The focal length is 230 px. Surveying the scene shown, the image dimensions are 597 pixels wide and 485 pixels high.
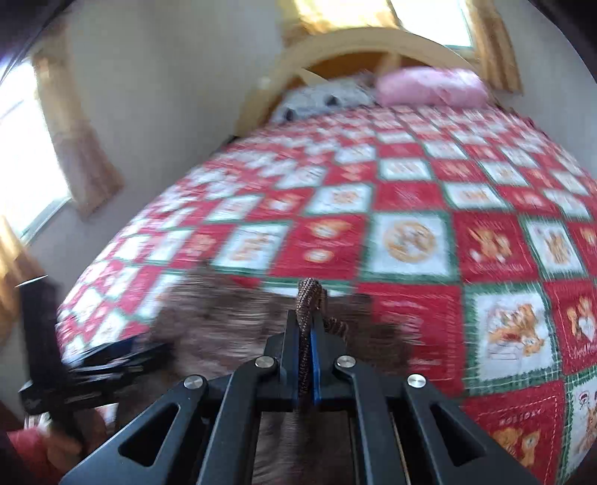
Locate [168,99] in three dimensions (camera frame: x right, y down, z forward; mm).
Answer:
(-1105, -1310, 1339)

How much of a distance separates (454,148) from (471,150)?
1.54 inches

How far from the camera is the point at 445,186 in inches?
10.00

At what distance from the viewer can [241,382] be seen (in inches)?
2.45

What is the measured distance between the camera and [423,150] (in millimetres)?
362

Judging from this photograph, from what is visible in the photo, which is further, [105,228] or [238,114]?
[238,114]

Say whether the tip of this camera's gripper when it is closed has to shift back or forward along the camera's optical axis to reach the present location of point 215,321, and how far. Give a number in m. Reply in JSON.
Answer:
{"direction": "forward", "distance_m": 0.028}

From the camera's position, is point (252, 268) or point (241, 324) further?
point (252, 268)

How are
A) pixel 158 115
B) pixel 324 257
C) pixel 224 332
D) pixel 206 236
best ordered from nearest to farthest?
pixel 224 332, pixel 324 257, pixel 206 236, pixel 158 115

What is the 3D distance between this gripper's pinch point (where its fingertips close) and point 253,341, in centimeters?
4.0

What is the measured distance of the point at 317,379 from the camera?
6.8 centimetres

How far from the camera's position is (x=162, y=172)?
4.722 feet

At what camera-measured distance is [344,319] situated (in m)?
0.14

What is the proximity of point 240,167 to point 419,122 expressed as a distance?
1.830ft

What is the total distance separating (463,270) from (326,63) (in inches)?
58.46

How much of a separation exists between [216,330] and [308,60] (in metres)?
1.57

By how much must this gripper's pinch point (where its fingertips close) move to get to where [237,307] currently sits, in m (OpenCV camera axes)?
(-0.047, 0.002, 0.033)

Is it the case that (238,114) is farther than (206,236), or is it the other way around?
(238,114)

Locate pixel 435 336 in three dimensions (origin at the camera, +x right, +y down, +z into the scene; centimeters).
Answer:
(9.1, 5.4, 13.0)

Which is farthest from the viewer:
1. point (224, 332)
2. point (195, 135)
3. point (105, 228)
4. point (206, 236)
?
point (195, 135)

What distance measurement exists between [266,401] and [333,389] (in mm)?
21

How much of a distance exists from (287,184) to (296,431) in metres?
0.37

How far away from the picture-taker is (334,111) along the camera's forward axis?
0.98m

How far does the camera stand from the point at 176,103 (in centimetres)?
141.7

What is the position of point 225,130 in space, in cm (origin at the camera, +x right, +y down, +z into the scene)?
(-61.8, -103.7, 160.9)

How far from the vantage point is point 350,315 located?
14.8cm

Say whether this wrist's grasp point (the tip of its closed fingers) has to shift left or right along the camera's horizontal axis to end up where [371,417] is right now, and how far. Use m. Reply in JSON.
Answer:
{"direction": "right", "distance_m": 0.018}
